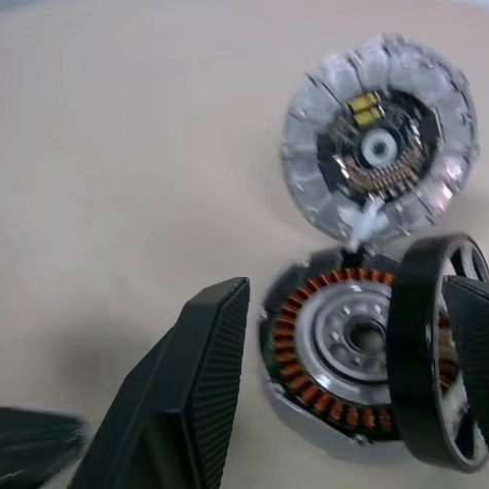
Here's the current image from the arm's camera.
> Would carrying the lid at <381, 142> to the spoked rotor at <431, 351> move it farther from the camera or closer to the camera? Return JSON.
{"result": "closer"}
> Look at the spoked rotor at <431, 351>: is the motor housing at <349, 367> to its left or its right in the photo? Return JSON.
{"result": "left"}
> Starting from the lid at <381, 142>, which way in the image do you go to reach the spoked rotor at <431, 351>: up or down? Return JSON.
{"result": "down"}
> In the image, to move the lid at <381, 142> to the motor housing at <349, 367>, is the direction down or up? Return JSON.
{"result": "down"}
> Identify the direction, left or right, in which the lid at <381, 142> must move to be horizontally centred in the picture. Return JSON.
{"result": "left"}
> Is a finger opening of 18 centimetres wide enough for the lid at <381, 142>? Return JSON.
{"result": true}
